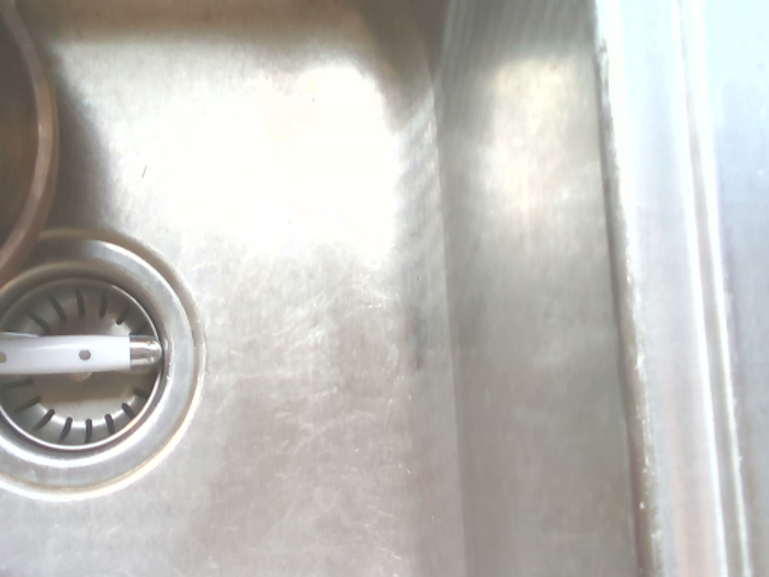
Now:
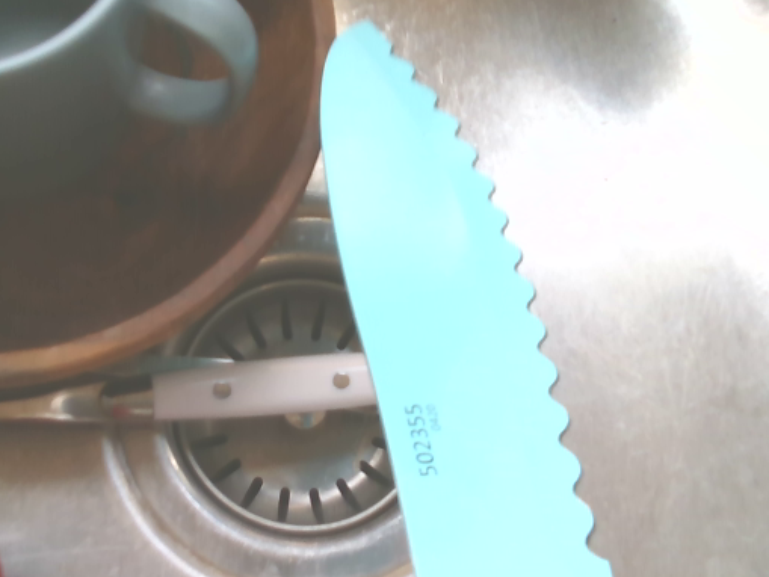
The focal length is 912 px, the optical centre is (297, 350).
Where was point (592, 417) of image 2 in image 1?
[254, 389]
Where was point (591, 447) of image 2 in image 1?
[251, 409]
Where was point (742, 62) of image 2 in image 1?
[407, 135]
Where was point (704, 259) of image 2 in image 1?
[350, 283]
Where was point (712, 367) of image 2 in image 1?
[342, 360]
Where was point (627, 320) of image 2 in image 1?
[289, 324]
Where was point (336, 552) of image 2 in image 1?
[75, 464]
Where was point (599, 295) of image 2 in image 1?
[272, 305]
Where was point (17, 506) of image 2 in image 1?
out of view
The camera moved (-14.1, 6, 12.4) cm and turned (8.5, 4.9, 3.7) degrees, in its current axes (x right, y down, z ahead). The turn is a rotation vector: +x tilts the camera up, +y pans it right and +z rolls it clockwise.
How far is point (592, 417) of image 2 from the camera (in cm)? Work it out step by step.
Match in image 1: (254, 389)
Lens distortion: small
Without the rotation = (254, 389) rotated by (-8.5, -4.9, -3.7) degrees = (181, 533)
Disparity in x = 181 − 592 = -411 px
Pixels from centre = 181 − 297 = -116 px
Depth = (focal length × move right − pixels from centre × move ahead) ÷ disparity = (912 × (-14.1) − (-116) × 12.4) ÷ (-411) = (-12859.2 − (-1438.4)) ÷ (-411) = -11420.8 ÷ (-411) = 27.8 cm
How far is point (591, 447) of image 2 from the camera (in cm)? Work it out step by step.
Match in image 1: (251, 409)
Lens distortion: small
Without the rotation = (251, 409) rotated by (-8.5, -4.9, -3.7) degrees = (179, 554)
Disparity in x = 179 − 591 = -412 px
Pixels from centre = 179 − 297 = -118 px
Depth = (focal length × move right − pixels from centre × move ahead) ÷ disparity = (912 × (-14.1) − (-118) × 12.4) ÷ (-412) = (-12859.2 − (-1463.2)) ÷ (-412) = -11396 ÷ (-412) = 27.7 cm
